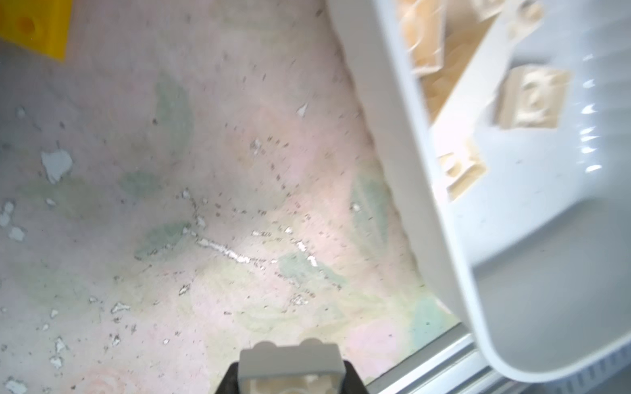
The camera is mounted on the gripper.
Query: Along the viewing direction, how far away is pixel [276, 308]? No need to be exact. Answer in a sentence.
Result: That's 17 centimeters.
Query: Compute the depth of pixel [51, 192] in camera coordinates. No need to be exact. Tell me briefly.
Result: Estimated at 12 centimeters.
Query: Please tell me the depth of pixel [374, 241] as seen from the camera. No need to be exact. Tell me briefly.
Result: Approximately 18 centimeters.
